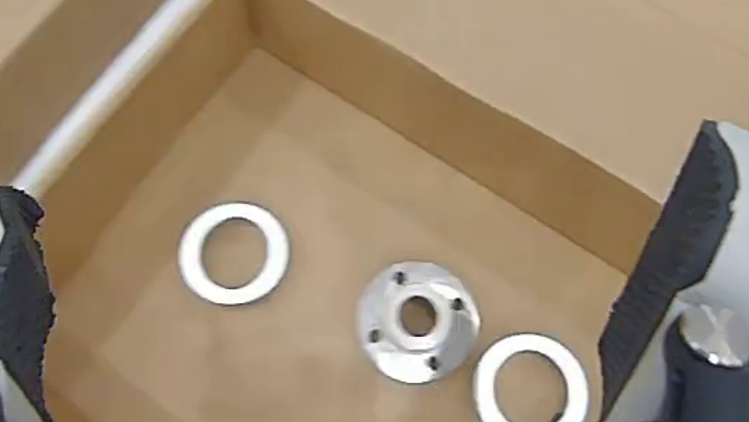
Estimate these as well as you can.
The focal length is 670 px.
Depth to the metal flanged bushing located at [412, 289], please.
(A) 31.6 cm (B) 55.3 cm
(A)
Judging by the image, how wide do you think the metal flanged bushing located at [412, 289] is?
(A) 11.2 cm (B) 15.7 cm (C) 7.9 cm (D) 5.6 cm
(D)
